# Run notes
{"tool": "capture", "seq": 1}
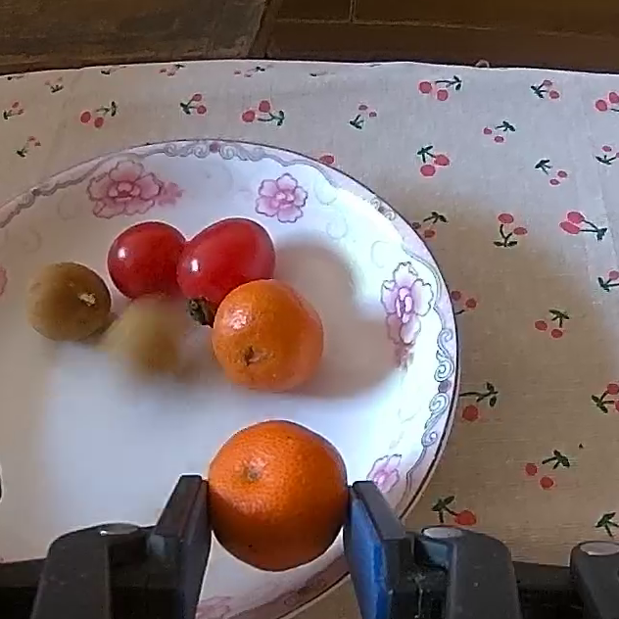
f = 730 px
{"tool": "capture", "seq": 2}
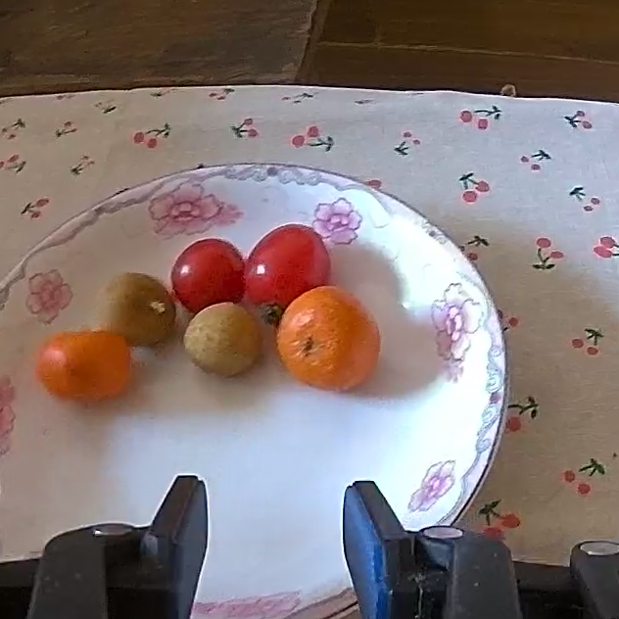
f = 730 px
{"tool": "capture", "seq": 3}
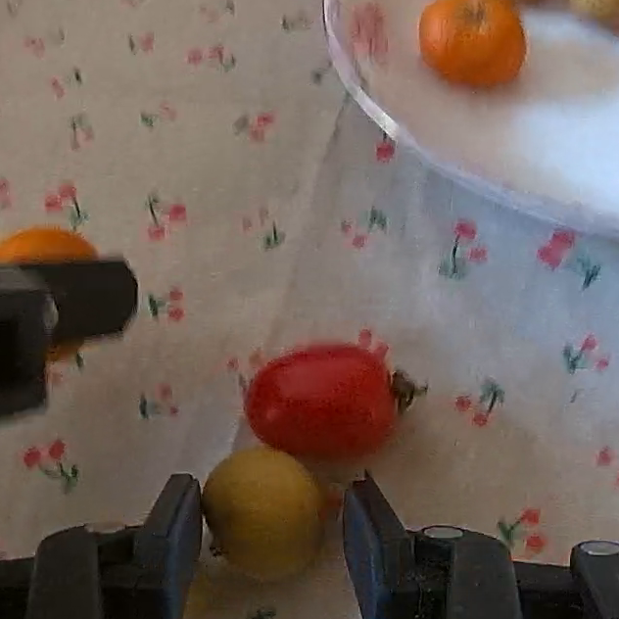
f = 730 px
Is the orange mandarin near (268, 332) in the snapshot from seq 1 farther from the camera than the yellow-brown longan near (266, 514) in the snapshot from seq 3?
Yep

